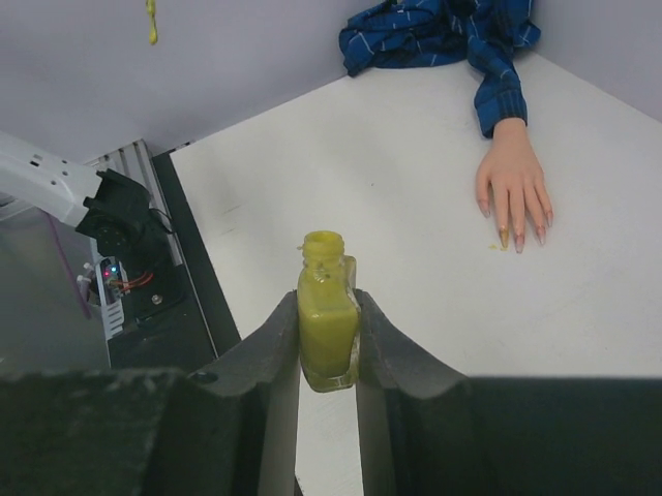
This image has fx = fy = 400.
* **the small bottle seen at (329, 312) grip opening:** 1.7 centimeters
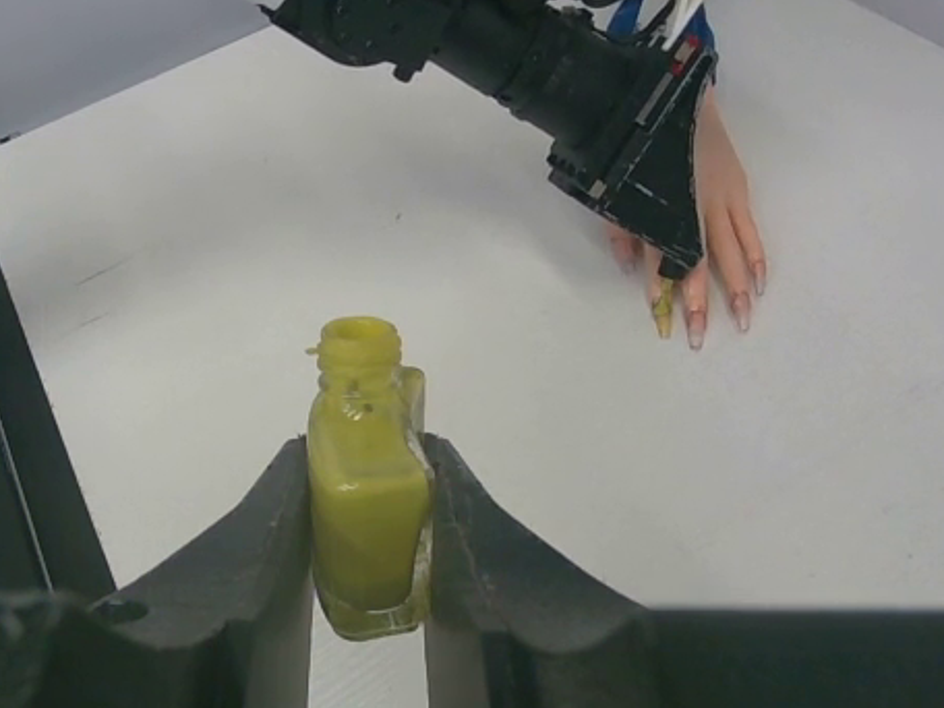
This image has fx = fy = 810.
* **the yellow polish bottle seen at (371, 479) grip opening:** 1.7 centimeters
